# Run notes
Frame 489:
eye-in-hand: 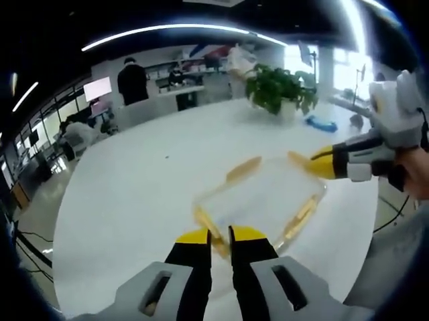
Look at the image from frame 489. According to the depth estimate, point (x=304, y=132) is 549 mm from the camera.
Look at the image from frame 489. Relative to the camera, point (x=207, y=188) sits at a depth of 327 mm.
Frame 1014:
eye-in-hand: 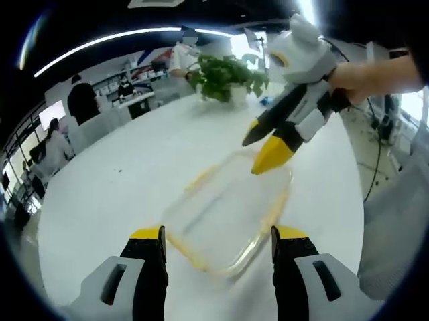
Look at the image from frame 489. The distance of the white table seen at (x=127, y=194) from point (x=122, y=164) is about 193 mm.
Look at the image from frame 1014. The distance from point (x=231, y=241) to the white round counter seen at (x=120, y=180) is 332 mm.
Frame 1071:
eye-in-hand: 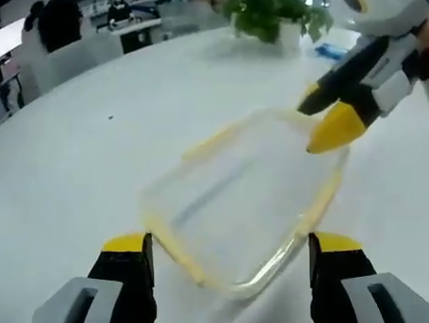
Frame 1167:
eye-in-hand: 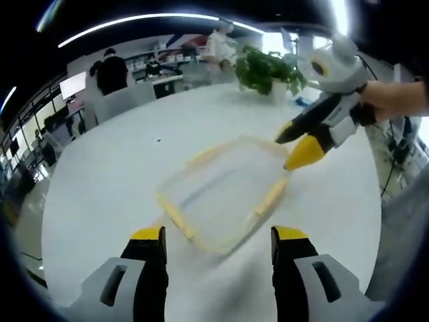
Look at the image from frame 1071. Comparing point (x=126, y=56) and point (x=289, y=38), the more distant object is point (x=126, y=56).
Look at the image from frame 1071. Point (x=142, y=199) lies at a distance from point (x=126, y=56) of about 867 mm.
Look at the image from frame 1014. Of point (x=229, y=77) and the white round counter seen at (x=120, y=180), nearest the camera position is the white round counter seen at (x=120, y=180).
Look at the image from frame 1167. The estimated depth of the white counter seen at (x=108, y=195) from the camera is 235 mm.
